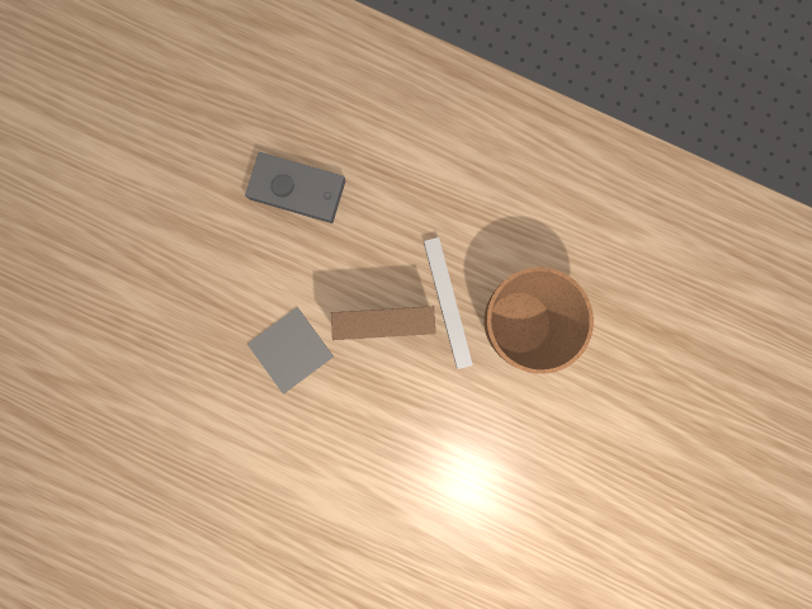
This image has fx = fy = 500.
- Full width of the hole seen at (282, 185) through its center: 0.026 m
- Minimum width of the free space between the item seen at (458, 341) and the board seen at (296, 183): 0.105 m
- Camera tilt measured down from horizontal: 86 degrees
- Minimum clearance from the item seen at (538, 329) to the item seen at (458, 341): 0.023 m
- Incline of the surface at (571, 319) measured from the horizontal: 82 degrees
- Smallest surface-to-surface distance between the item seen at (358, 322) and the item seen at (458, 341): 0.012 m
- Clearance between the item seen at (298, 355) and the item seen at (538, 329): 0.169 m
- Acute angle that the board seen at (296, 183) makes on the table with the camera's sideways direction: 16 degrees
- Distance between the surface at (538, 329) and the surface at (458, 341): 0.092 m
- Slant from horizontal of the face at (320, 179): 0 degrees
